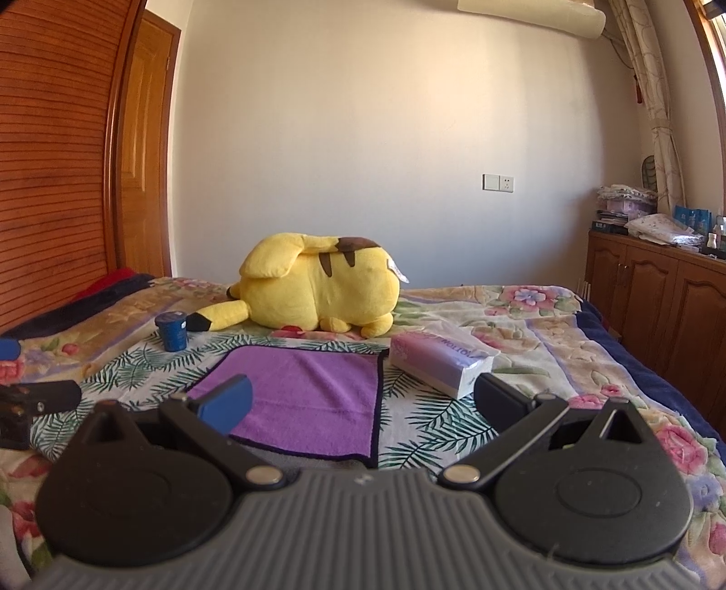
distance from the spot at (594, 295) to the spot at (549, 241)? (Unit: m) About 0.382 m
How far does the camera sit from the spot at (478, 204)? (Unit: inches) About 61.9 in
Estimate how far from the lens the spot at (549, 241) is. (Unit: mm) About 1567 mm
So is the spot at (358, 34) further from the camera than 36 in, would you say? Yes
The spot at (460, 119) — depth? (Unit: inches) About 57.8 in
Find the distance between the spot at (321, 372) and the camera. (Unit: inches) About 19.7 in
